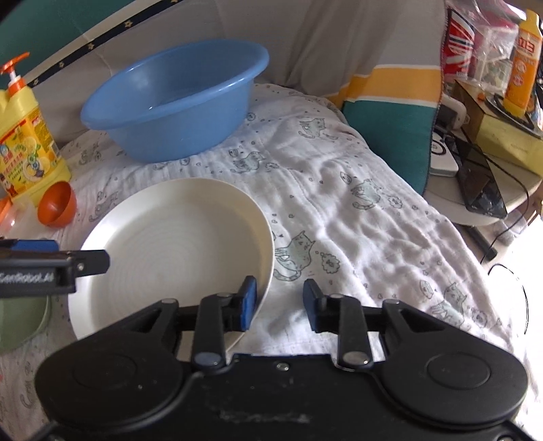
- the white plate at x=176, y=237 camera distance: 19.0 centimetres
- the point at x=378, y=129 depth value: 33.9 centimetres
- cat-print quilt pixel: x=339, y=190
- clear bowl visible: no
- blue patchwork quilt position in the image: no blue patchwork quilt visible
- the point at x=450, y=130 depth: 37.4 centimetres
